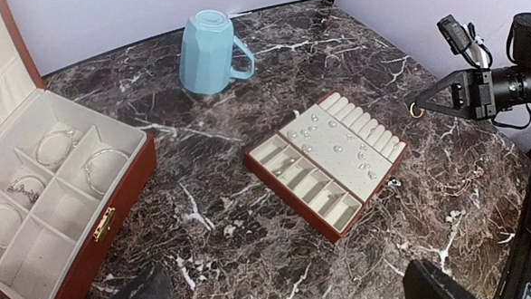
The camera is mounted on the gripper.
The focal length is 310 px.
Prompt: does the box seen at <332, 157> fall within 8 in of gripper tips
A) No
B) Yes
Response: A

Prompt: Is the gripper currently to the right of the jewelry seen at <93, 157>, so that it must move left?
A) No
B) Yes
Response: B

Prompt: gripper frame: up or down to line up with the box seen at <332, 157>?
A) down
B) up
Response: A

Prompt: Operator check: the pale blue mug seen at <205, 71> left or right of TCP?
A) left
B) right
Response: A

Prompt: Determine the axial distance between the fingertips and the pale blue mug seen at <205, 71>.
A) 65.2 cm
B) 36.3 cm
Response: B

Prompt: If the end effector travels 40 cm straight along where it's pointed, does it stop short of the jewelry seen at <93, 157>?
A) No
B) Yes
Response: A

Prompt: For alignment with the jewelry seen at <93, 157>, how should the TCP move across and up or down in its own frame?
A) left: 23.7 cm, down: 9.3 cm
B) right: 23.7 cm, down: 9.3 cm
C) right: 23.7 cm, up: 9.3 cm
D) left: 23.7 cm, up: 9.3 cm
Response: A

